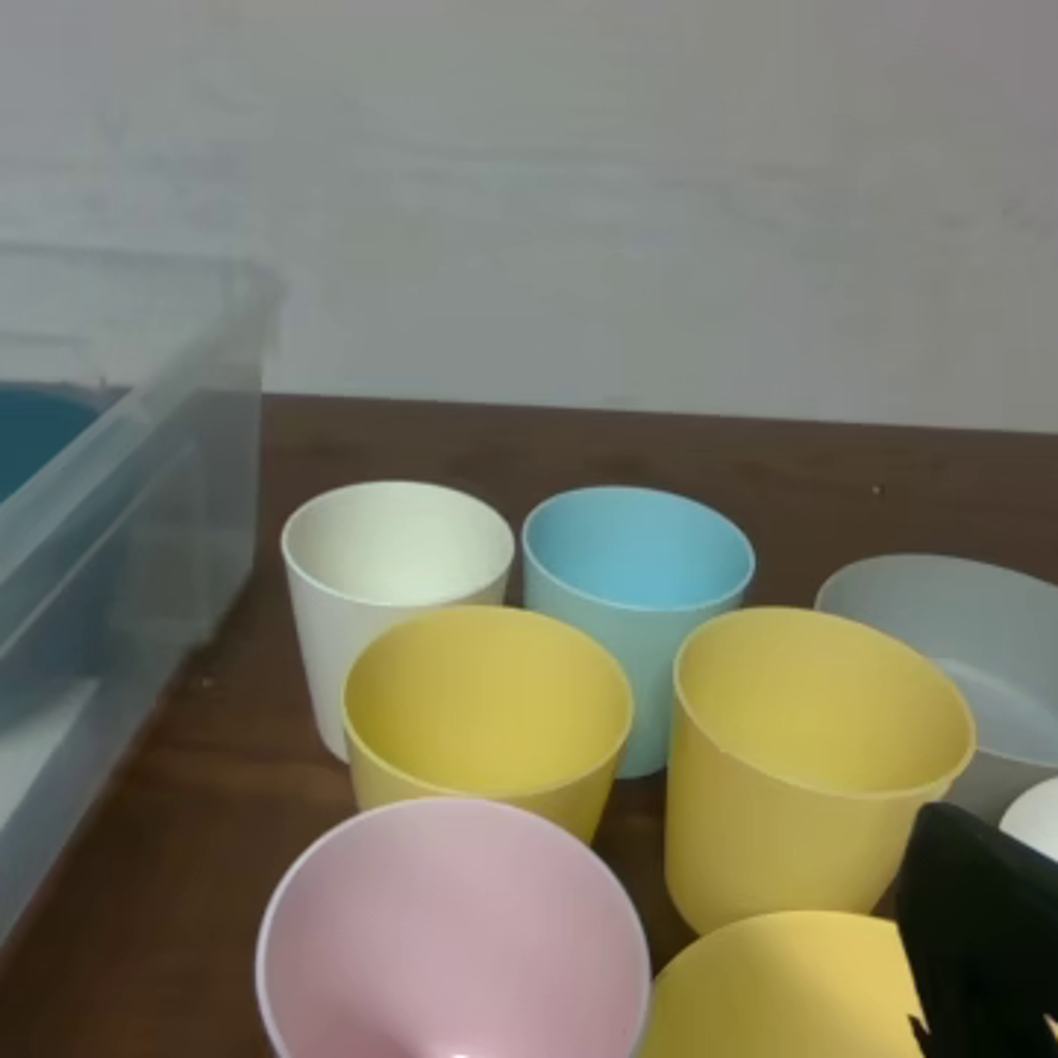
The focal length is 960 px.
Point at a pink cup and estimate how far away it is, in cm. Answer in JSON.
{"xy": [454, 941], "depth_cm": 23.0}
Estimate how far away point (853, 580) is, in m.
0.375
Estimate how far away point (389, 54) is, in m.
0.511
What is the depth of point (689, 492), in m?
0.521
